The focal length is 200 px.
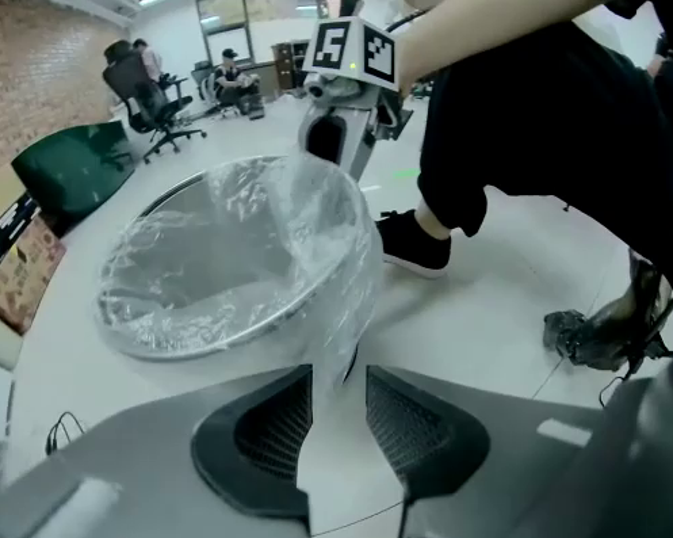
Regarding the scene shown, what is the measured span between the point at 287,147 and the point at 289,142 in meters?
0.089

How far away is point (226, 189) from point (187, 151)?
201.5 centimetres

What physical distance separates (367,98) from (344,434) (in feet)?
1.529

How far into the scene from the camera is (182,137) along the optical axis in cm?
180.4

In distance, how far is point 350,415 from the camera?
30.3 cm

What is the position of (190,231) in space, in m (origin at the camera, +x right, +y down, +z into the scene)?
(-0.182, -0.048, 0.221)

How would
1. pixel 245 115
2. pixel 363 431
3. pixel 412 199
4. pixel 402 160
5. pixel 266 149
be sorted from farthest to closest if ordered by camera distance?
pixel 245 115
pixel 266 149
pixel 402 160
pixel 412 199
pixel 363 431

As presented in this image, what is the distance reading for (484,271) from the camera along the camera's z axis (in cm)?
47.8

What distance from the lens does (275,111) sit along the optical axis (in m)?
2.262

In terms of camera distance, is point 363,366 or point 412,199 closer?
point 363,366

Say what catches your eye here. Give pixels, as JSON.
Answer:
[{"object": "bag", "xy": [341, 324]}]

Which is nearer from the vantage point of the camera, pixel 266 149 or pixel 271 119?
pixel 266 149

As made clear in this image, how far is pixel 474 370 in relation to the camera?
1.072 ft

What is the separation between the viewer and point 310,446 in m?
0.273

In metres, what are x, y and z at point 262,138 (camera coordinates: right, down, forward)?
(-0.567, -0.995, 1.354)

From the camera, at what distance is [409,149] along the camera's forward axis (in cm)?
105.9

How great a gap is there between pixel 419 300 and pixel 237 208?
0.397m

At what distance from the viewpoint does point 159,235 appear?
196mm
